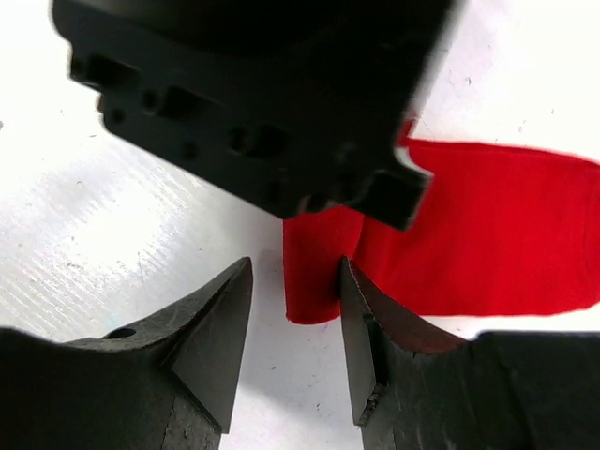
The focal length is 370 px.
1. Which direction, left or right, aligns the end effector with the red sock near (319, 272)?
Right.
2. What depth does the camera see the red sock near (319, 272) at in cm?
15.8 cm.
